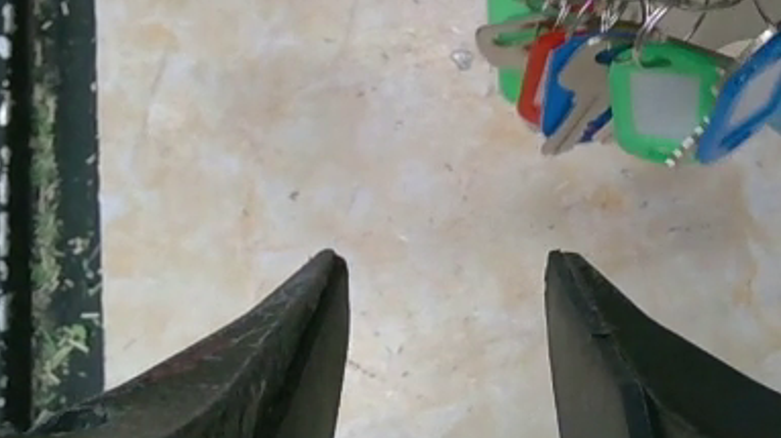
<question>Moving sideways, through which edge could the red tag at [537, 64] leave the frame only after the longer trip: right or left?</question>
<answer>Left.</answer>
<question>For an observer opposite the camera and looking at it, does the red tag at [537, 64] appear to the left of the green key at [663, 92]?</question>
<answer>No.</answer>
